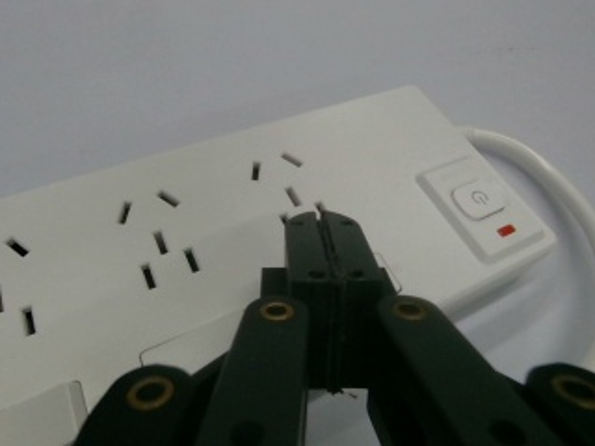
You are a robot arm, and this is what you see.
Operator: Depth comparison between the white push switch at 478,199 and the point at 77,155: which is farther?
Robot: The point at 77,155, it's more distant.
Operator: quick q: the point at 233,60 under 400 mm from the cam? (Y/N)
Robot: Y
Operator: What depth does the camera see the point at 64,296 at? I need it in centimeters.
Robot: 10.5 cm from the camera.
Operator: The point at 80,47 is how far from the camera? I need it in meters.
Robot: Its depth is about 0.198 m.
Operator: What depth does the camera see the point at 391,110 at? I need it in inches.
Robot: Maybe 6.4 in.
